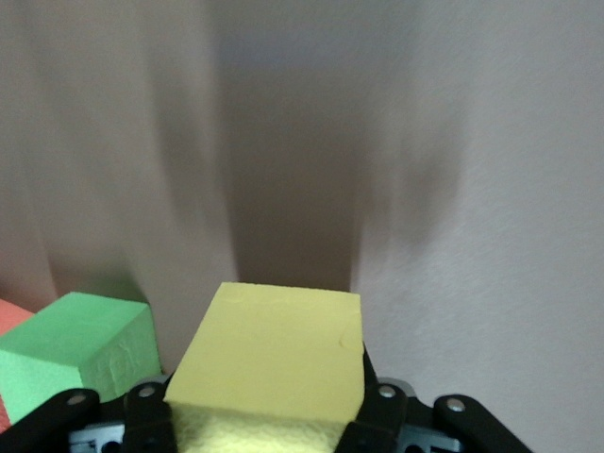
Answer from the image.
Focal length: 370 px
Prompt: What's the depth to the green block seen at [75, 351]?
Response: 0.188m

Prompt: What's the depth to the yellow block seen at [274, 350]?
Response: 0.123m

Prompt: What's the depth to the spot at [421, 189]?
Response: 0.168m

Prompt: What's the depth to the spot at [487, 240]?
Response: 0.169m

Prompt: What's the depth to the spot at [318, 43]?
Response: 0.157m

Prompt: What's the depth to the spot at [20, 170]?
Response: 0.216m

